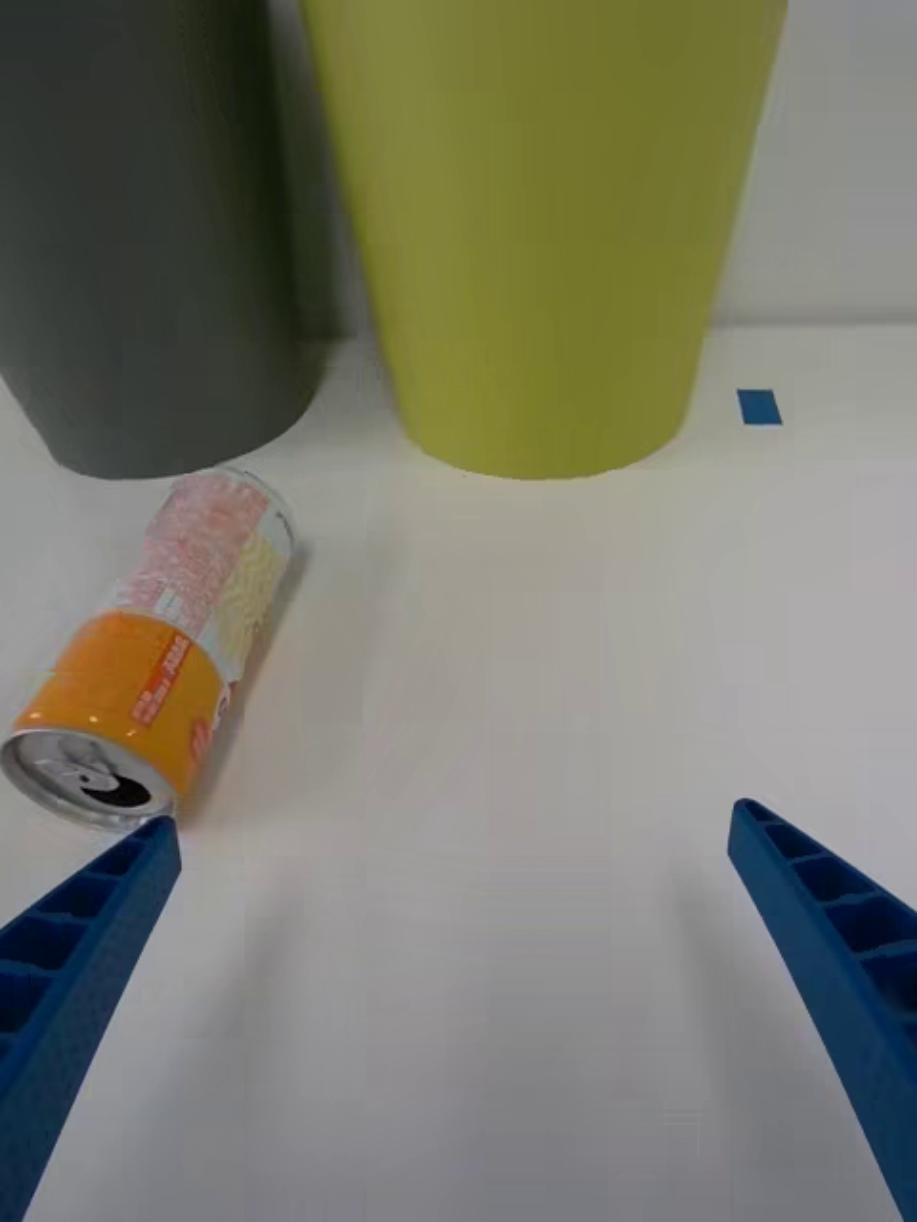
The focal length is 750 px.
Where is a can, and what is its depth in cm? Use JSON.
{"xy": [132, 711], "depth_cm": 21.0}
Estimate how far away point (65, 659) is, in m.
0.225
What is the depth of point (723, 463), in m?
0.361
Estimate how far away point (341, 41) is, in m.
0.258
